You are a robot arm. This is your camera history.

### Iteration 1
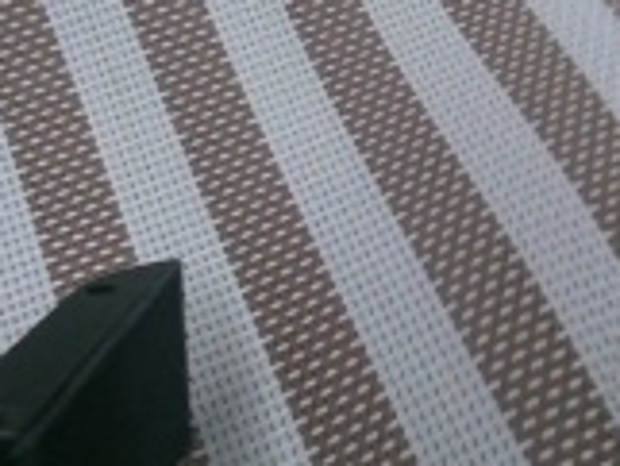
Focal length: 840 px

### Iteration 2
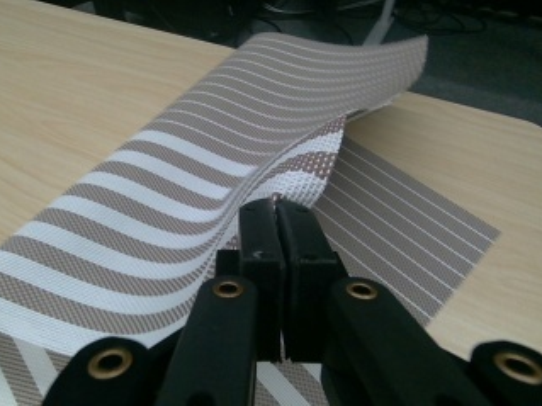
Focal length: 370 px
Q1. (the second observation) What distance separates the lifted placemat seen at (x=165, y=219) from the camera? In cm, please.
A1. I'd estimate 24.5 cm.

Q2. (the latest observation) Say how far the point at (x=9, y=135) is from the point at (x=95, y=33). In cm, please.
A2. Just about 17.8 cm.

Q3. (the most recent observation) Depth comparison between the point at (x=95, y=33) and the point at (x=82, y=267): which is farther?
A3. Probably the point at (x=95, y=33).

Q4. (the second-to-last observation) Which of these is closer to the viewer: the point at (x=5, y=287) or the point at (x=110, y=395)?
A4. Should be the point at (x=110, y=395).

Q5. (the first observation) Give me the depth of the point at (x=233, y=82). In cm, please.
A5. Depth: 11.8 cm.

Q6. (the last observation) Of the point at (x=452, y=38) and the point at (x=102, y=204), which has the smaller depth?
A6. Should be the point at (x=102, y=204).

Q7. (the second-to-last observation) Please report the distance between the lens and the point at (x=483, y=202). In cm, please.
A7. Looks like 10.4 cm.

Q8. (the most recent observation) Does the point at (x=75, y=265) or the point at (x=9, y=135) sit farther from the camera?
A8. Probably the point at (x=9, y=135).

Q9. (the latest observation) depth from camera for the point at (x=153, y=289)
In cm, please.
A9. Close to 21.6 cm.

